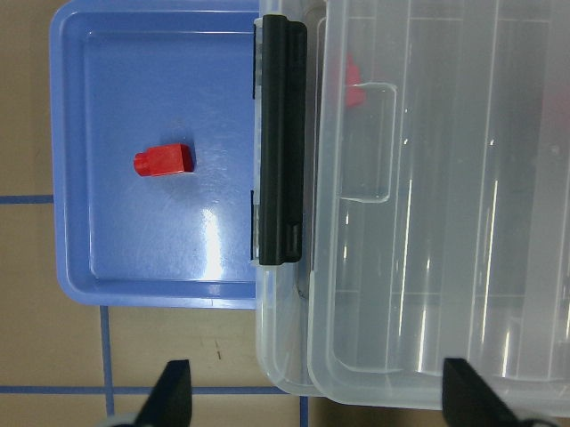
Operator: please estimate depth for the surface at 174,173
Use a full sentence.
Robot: From the viewpoint of this photo, the surface at 174,173 is 45.5 centimetres away.
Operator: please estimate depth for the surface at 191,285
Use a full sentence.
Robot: From the viewpoint of this photo, the surface at 191,285 is 48.7 centimetres away.
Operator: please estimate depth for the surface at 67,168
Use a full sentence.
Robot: From the viewpoint of this photo, the surface at 67,168 is 46.0 centimetres away.
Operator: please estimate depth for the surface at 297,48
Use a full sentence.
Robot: From the viewpoint of this photo, the surface at 297,48 is 29.9 centimetres away.
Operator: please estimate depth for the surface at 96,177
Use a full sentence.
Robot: From the viewpoint of this photo, the surface at 96,177 is 48.2 centimetres away.
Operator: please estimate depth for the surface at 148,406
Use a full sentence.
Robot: From the viewpoint of this photo, the surface at 148,406 is 11.3 centimetres away.
